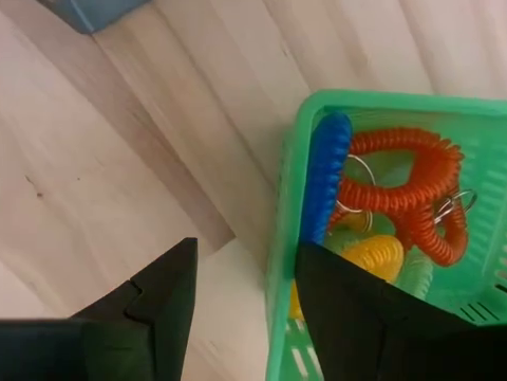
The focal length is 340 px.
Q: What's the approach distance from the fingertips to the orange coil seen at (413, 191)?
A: About 29 millimetres
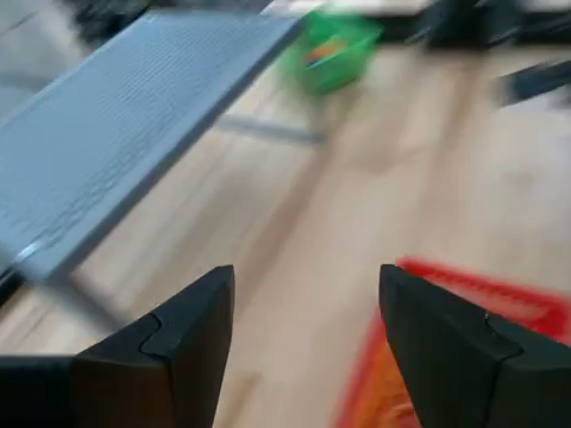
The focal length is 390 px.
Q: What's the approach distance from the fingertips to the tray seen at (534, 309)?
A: About 118 millimetres
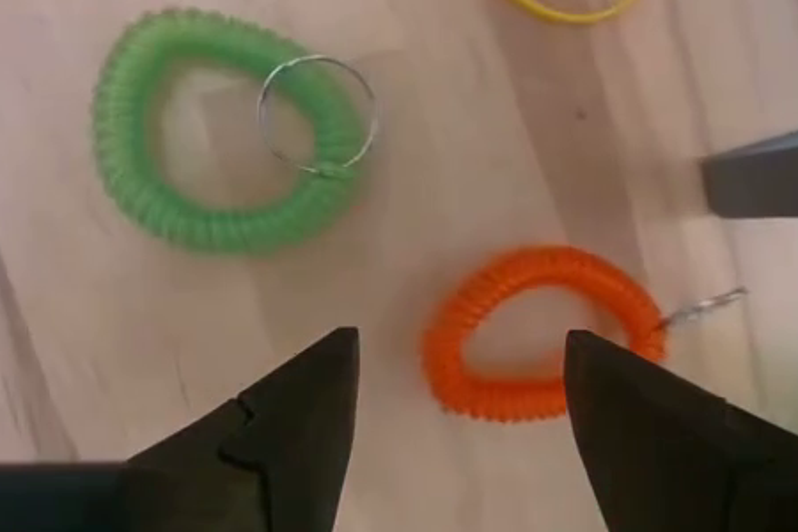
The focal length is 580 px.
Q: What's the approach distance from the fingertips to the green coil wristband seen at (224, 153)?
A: About 28 millimetres
